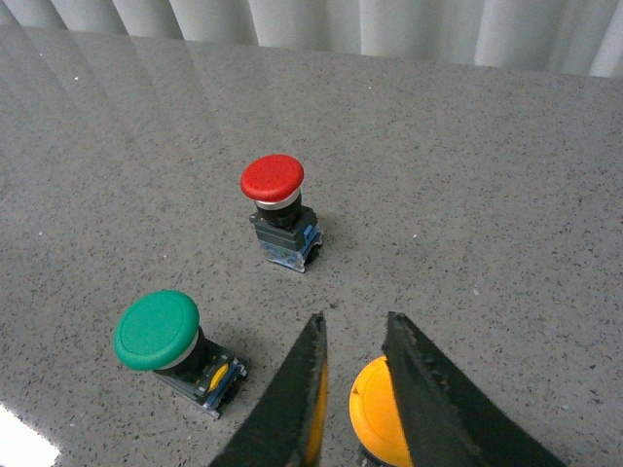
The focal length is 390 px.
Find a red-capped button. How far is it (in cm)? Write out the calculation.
Position in the image: (274, 177)
Opposite edges: (241, 178), (303, 178)
Size in the image = 303 - 241 = 62 px
Physical size ≈ 3.6 cm
Distance = focal length · physical size / size in the image = 390 · 3.6 / 62 = 22.6 cm
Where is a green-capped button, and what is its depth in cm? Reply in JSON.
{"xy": [159, 326], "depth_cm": 16.5}
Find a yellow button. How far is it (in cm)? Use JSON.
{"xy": [375, 418], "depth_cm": 13.2}
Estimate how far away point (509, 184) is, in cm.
29.9
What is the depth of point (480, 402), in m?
0.067
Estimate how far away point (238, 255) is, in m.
0.286
